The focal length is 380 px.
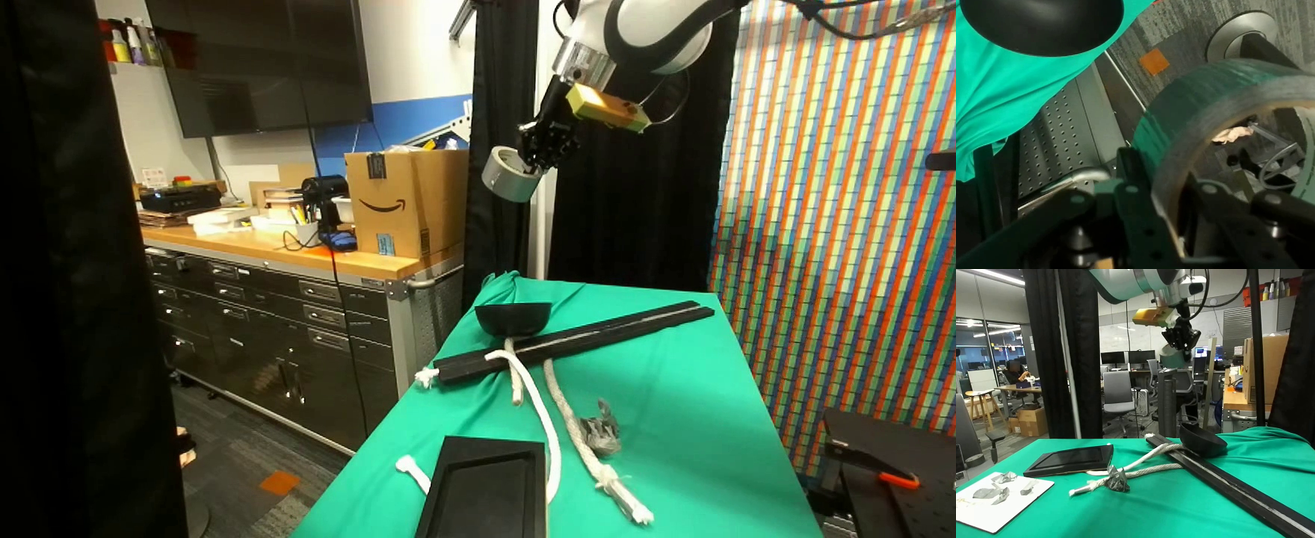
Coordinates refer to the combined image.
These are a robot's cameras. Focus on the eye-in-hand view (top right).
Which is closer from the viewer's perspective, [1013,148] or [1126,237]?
[1126,237]

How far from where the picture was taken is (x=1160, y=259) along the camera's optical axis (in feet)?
0.297

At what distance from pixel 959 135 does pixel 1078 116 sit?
402 millimetres

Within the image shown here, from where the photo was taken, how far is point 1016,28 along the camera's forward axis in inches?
16.72

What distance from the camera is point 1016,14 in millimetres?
417

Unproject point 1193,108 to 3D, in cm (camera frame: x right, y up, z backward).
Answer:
(1.9, 0.9, -13.4)

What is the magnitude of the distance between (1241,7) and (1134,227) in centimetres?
182.5

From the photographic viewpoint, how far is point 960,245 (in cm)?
52.5

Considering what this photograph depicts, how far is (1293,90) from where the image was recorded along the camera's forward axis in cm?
13.1

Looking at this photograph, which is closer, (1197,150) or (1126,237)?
(1126,237)

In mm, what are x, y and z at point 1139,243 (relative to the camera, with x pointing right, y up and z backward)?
(1, -27, -95)

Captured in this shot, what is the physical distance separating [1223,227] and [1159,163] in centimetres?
3.2

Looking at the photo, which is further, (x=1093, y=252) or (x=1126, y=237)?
(x=1093, y=252)

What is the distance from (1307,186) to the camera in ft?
0.625

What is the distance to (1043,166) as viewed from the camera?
0.851m

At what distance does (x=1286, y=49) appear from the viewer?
6.742ft

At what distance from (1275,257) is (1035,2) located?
0.399 meters

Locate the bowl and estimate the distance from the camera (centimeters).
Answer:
(1043, 2), 42.4 centimeters
